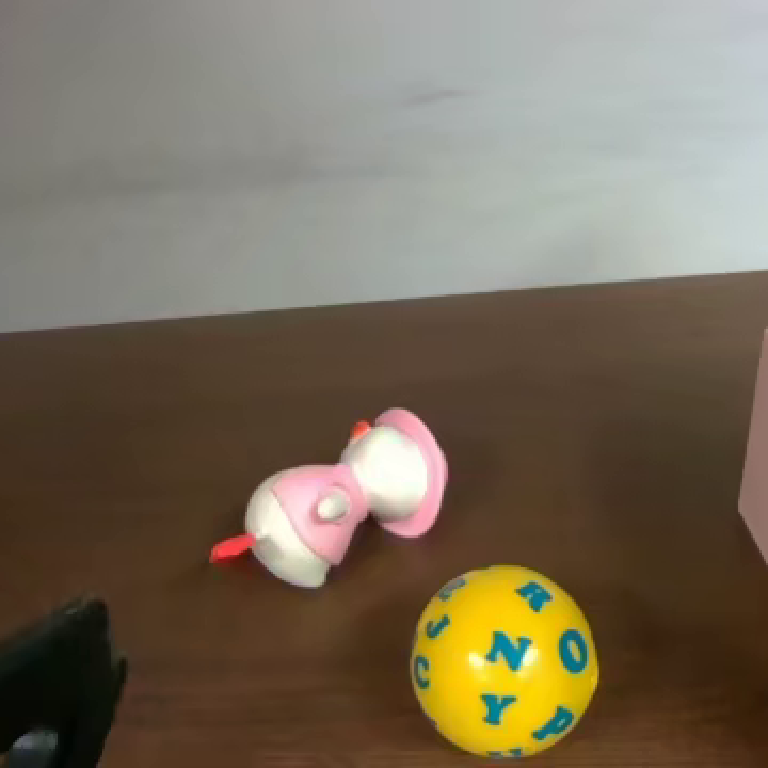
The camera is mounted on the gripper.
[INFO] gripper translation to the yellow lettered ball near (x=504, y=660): 0.016 m to the right, 0.108 m down and 0.093 m forward.
